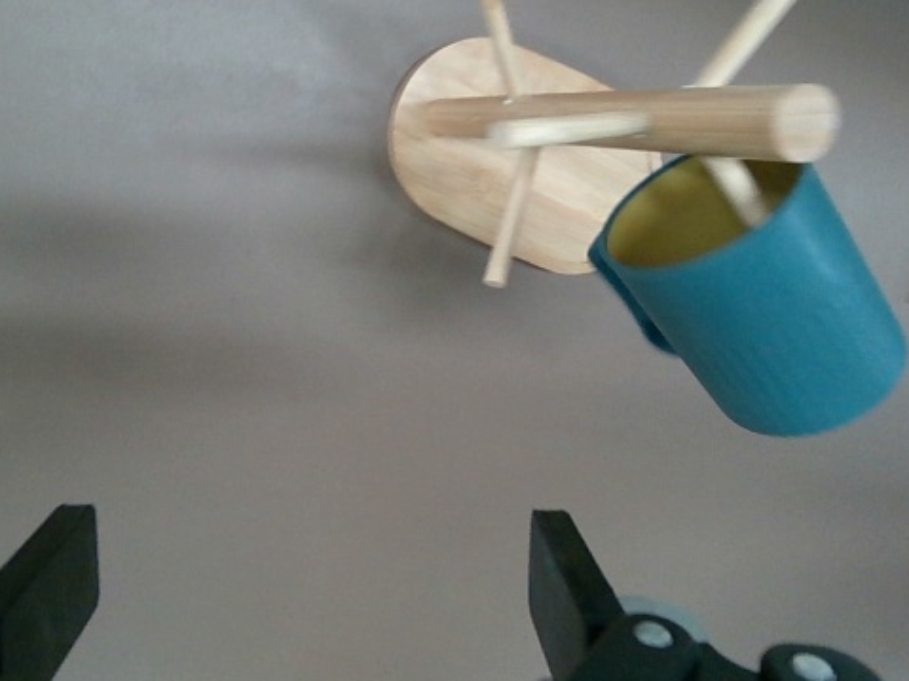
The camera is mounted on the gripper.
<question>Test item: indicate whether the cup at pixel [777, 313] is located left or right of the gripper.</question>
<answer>Right.</answer>
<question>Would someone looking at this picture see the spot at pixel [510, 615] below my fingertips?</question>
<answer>Yes.</answer>
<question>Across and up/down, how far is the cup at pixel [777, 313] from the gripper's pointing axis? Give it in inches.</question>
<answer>6.0 in right / 1.2 in up.</answer>
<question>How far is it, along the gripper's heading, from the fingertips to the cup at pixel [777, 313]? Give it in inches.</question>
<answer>3.5 in.</answer>
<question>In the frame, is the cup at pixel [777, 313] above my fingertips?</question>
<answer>Yes.</answer>
